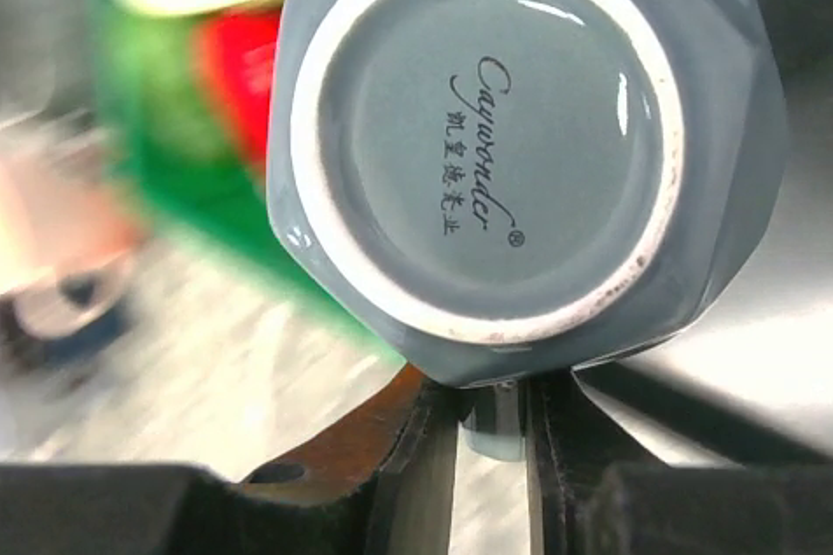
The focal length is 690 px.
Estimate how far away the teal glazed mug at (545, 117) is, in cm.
8.4
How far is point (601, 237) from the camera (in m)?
0.079
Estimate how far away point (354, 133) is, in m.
0.080
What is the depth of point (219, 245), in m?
0.352
